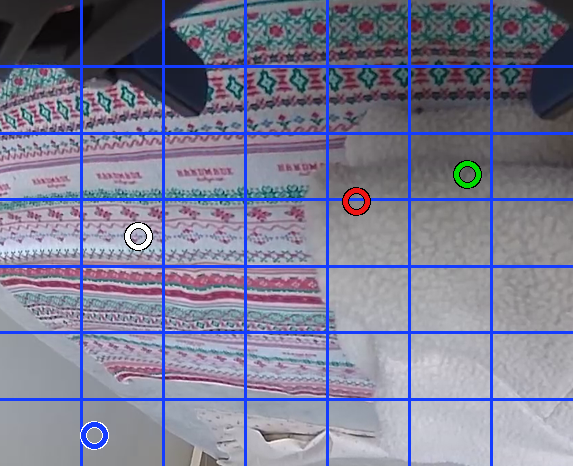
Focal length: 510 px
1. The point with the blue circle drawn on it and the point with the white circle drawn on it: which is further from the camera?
point with the blue circle drawn on it
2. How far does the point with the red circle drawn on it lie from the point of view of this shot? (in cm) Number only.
18.1
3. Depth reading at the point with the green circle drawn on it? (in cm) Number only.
17.8
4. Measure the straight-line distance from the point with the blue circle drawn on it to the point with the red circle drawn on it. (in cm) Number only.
173.2
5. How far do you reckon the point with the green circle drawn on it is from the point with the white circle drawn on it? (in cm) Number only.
30.5
